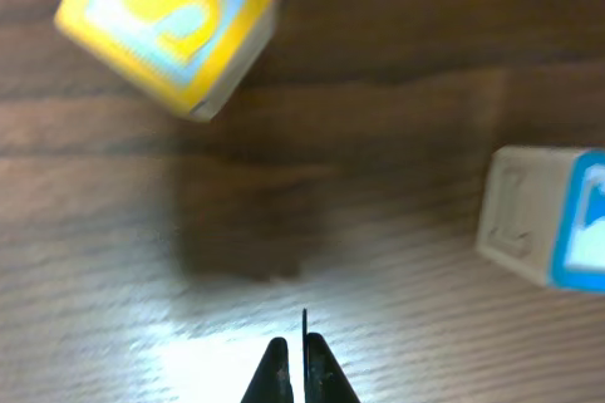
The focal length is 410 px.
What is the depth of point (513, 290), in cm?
12.2
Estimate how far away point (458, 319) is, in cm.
12.3
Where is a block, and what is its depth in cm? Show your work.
Position in the image: (586, 215)
Endpoints: (577, 289), (595, 150)
Apparent size = √((595 − 577)² + (289 − 150)²) = 140 px
Actual size ≈ 3.0 cm
Depth = focal length × actual size ÷ apparent size = 410 × 3.0 ÷ 140 = 8.8 cm
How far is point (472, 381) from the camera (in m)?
0.127
